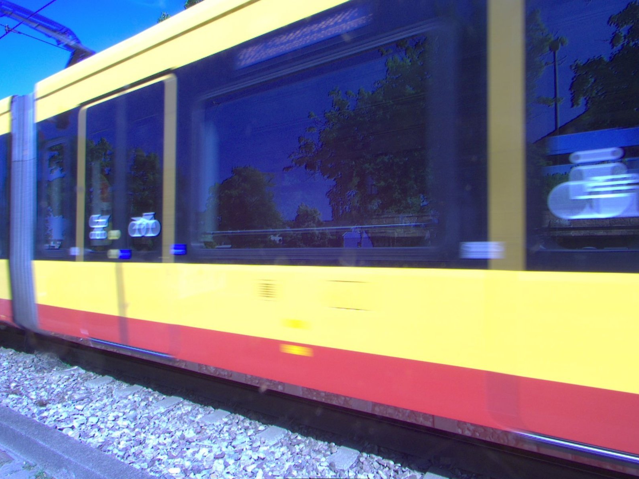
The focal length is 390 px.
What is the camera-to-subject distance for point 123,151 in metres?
3.84

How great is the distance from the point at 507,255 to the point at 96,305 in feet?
12.6

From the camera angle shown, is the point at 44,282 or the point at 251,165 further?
the point at 251,165

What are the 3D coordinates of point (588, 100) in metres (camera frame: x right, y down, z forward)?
(1.18, -0.58, 1.72)

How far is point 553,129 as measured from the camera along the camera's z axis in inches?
157

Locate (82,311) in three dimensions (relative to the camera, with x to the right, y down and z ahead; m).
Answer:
(-2.49, 0.73, 4.13)

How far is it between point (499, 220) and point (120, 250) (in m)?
3.37

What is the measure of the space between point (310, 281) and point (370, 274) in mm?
429

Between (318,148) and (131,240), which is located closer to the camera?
(318,148)

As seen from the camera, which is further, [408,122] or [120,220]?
[120,220]

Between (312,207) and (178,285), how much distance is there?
147 cm

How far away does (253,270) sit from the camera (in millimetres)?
2812

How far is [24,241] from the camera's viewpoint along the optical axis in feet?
15.6

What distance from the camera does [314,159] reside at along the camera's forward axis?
8.21ft

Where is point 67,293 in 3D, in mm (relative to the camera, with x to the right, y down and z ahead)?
(-2750, 573, 4294)

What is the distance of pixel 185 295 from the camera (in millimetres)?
3218

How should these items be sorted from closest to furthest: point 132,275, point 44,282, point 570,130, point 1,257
point 132,275, point 570,130, point 44,282, point 1,257

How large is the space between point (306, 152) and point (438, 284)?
1.27 meters

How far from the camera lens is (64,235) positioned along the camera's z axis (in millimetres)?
4235

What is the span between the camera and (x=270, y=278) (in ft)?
8.94

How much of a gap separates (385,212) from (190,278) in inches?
69.1

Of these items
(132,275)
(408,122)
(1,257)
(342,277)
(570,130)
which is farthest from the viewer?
(1,257)

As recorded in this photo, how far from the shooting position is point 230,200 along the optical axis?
651cm
